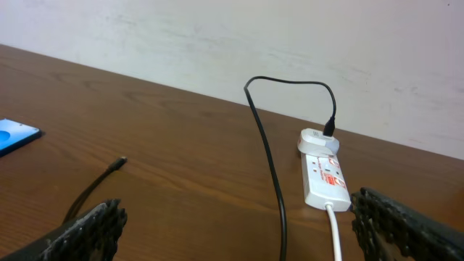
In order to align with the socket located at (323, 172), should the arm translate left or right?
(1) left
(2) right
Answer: 2
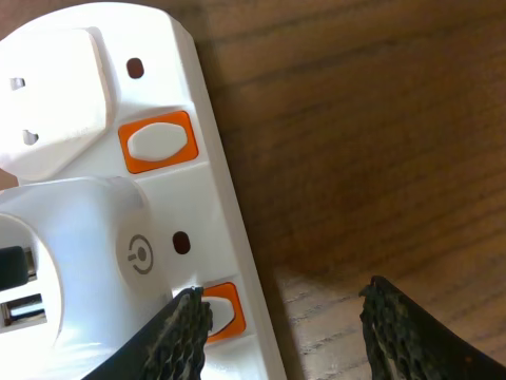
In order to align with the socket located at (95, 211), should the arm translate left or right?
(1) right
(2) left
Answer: 2
